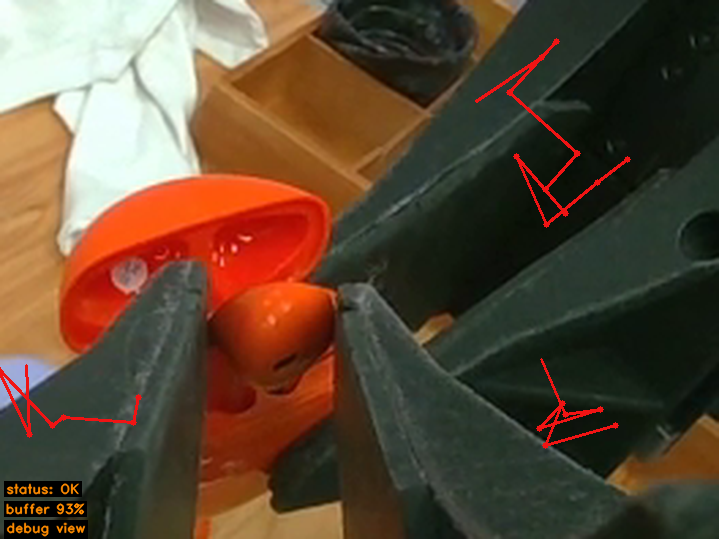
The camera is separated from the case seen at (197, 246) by 160 mm.
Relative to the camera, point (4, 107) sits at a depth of 530 mm.
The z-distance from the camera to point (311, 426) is 167 mm.
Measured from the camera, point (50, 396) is 96 mm away.
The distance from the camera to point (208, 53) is 625 mm.
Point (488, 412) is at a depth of 98 mm.
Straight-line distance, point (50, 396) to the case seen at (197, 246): 65 mm.
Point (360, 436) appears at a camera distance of 106 mm.
